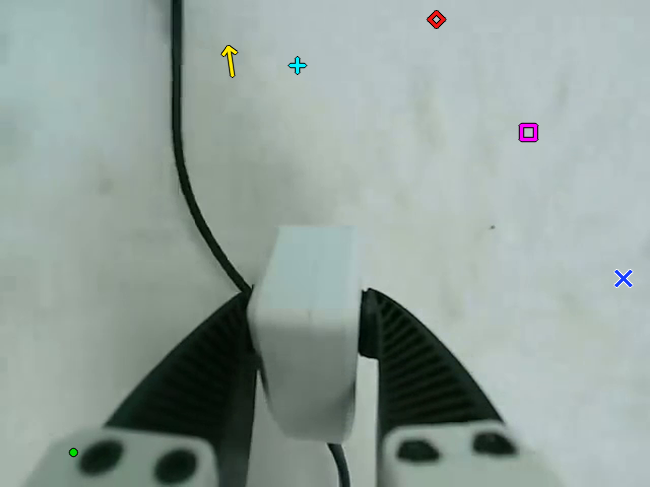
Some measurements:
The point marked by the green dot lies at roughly 2.9 in from the camera.
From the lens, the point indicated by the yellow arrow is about 6.7 in away.
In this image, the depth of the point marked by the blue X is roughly 5.8 in.
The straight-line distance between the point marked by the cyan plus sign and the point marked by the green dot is 5.4 in.
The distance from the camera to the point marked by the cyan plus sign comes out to 6.5 in.
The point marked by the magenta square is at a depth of 5.9 in.
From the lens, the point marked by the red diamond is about 6.1 in away.
